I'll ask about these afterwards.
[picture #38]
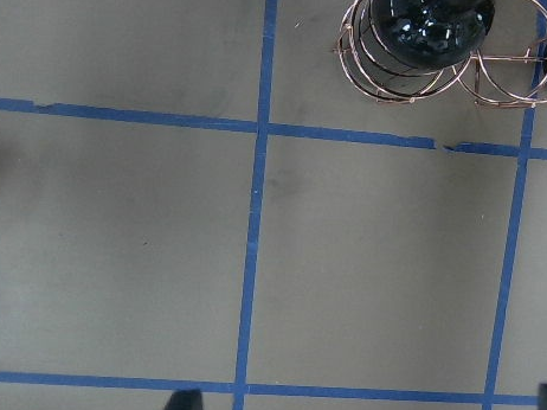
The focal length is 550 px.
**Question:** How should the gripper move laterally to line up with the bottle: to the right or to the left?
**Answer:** right

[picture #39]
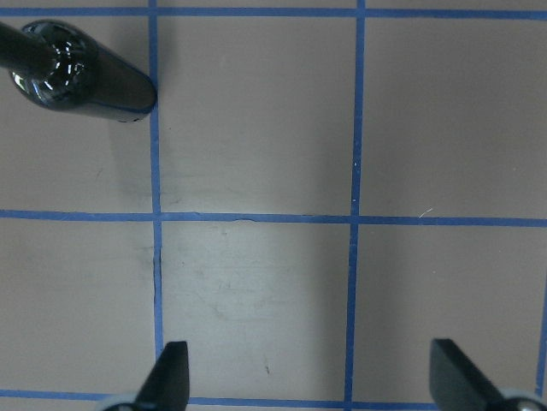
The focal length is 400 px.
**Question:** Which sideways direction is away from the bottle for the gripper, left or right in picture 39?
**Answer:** right

